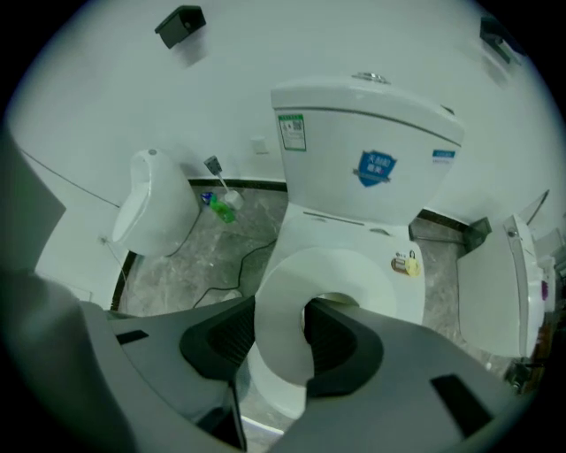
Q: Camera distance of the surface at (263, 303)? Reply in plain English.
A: 8.2 cm from the camera.
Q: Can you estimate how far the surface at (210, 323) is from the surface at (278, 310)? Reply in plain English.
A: Approximately 4.3 cm.
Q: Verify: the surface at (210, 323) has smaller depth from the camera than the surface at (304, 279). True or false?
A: True
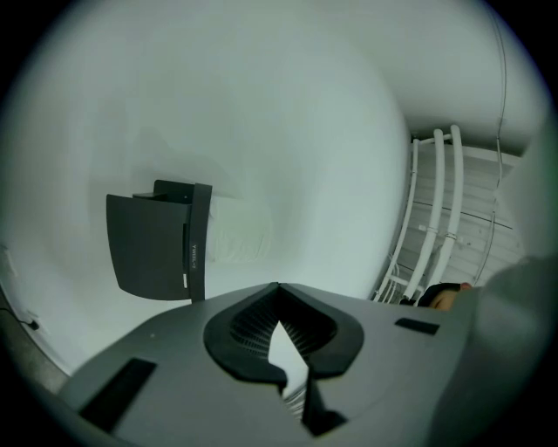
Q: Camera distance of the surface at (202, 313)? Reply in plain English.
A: 5.6 cm from the camera.
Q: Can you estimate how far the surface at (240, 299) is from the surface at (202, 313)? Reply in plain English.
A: Approximately 2.5 cm.
